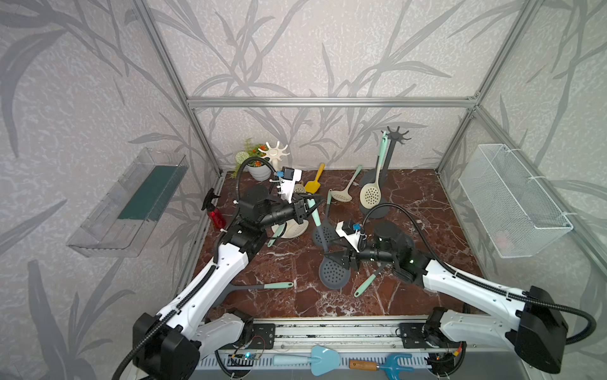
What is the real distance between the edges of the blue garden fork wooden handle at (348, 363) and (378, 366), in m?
0.088
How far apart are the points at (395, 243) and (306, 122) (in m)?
0.702
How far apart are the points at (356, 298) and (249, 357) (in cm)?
38.5
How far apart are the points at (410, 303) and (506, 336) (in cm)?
36.1
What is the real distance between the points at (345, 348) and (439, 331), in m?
0.289
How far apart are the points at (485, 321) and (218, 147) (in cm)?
118.9
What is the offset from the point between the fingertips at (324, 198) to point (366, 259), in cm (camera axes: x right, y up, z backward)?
11.7, -16.7, 2.2
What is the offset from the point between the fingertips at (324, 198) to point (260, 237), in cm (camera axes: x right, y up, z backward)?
-15.4, -8.9, 11.4
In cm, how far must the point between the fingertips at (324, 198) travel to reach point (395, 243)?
22.4
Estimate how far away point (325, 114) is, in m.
1.030
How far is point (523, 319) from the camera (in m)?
0.407
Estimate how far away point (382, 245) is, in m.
0.588
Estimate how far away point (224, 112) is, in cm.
101.4
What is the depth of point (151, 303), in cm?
78.8
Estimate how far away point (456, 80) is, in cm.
91.1
